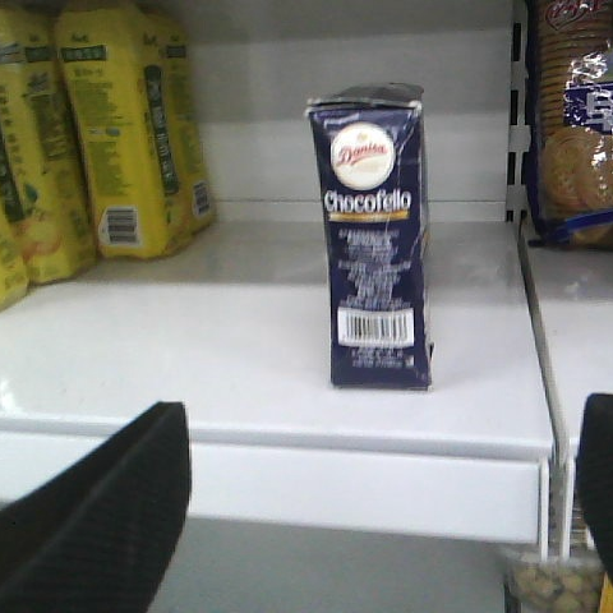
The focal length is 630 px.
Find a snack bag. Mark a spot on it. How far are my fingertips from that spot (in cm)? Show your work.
Where the fingertips would meet: at (384, 448), depth ≈ 12.0 cm
Snack bag: at (106, 38), depth ≈ 41.4 cm
Forward = object depth - fingertip depth = 41.4 - 12.0 = 29.4 cm
Right of the fingertips ≈ -18.0 cm
Down from the fingertips ≈ -19.4 cm
Distance = √(forward² + right² + down²) = √(29.4² + (-18.0)² + (-19.4)²) = 39.6 cm
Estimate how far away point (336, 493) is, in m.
0.238
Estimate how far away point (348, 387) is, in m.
0.275
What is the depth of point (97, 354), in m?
0.320
